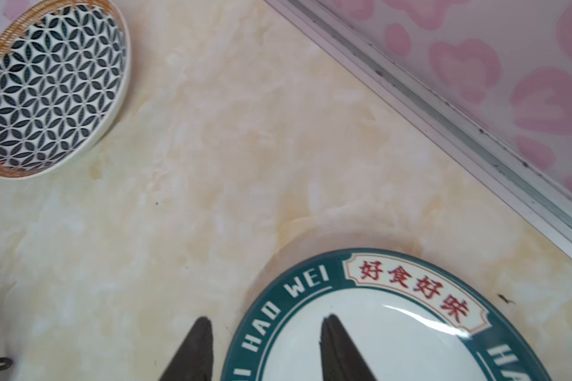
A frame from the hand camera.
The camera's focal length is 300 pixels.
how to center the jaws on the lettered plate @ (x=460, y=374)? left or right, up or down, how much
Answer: The alignment correction needed for the lettered plate @ (x=460, y=374) in the tool frame is 12.4 centimetres right and 10.7 centimetres down.
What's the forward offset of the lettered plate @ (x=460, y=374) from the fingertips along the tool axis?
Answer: The forward offset of the lettered plate @ (x=460, y=374) from the gripper's fingertips along the approach axis is 5.1 centimetres.
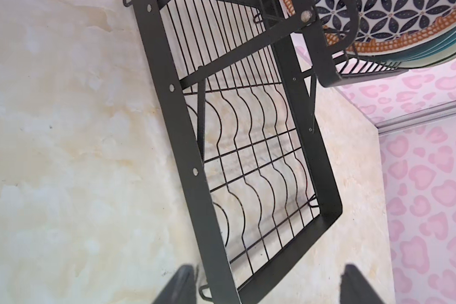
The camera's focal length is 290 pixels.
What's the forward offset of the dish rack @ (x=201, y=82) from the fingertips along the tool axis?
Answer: The forward offset of the dish rack @ (x=201, y=82) from the gripper's fingertips along the approach axis is 23.4 centimetres.
